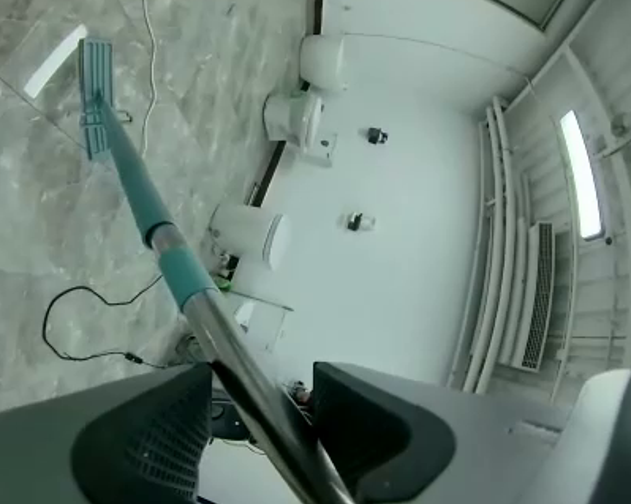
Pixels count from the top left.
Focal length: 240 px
**Question:** How far into the scene is the point at (407, 119), counting from the camera?
(1) 2.3 ft (2) 9.3 ft (3) 4.6 ft
**Answer:** (2) 9.3 ft

**Question:** Relative to the point at (43, 330), how far back does the point at (298, 193) sit?
(1) 6.8 ft (2) 4.8 ft (3) 9.6 ft
**Answer:** (1) 6.8 ft

**Question:** camera distance: the point at (321, 157) less than the point at (411, 182)?
(1) No (2) Yes
**Answer:** (2) Yes

**Question:** Less than 19 ft from the camera: is that where the point at (467, 289) is?
(1) Yes (2) No
**Answer:** (1) Yes

**Question:** How far is the point at (337, 255) from me, looking through this camera?
(1) 4.9 ft (2) 7.8 ft
**Answer:** (2) 7.8 ft

